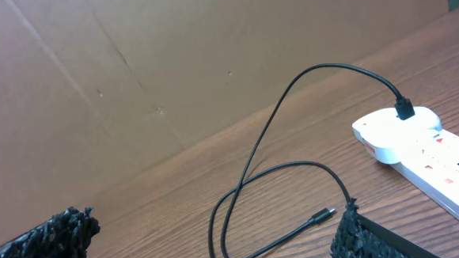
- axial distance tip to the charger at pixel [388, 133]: 179 millimetres
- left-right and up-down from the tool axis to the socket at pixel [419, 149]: Right: 214 millimetres; down: 60 millimetres
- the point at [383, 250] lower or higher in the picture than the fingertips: Lower
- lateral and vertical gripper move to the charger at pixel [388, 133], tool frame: Right: 187 millimetres; down: 48 millimetres
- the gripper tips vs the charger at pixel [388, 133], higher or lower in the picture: Lower
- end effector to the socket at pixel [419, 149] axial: 164 millimetres
